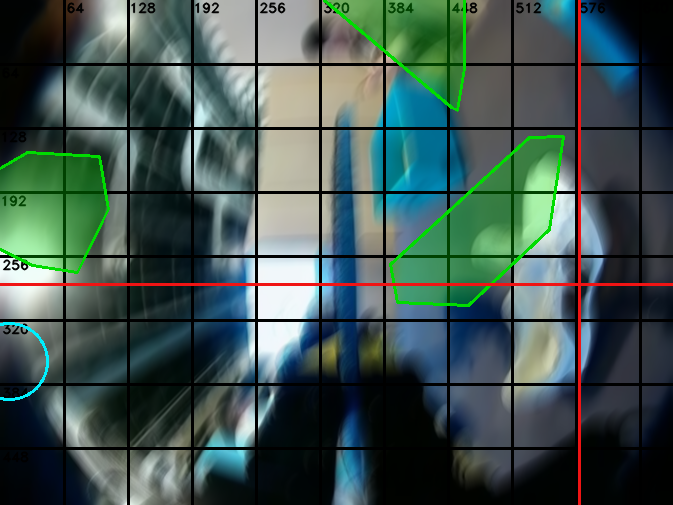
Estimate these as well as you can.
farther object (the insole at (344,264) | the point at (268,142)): point at (268,142)
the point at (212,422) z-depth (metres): 4.1
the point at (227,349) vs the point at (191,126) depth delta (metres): 2.6
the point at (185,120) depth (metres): 3.4
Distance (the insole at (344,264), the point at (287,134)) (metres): 2.7
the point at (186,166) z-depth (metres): 3.8
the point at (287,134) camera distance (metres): 2.2
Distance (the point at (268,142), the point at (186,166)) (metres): 3.4
